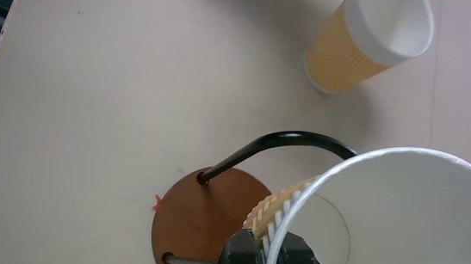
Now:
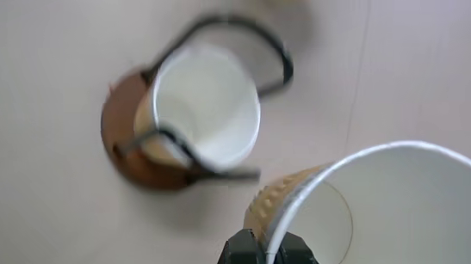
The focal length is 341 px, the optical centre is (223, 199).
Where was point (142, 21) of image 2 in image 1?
[199, 123]
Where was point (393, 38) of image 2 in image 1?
[467, 119]
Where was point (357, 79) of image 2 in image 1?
hidden
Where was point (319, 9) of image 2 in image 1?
[383, 97]
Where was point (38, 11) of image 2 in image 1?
[97, 122]
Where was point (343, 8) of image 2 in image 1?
[409, 93]
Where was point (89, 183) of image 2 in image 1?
out of view
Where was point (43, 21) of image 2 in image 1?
[101, 132]
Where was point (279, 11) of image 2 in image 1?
[340, 103]
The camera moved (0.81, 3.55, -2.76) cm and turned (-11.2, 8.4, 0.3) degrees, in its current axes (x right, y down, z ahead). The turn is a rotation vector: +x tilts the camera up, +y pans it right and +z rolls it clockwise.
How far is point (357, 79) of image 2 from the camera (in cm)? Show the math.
Same point in image 1: hidden, so can't triangulate
Depth by eye ≈ 41.5 cm
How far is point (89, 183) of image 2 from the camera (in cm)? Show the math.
Same point in image 1: out of view, so can't triangulate
Depth by eye ≈ 26.7 cm
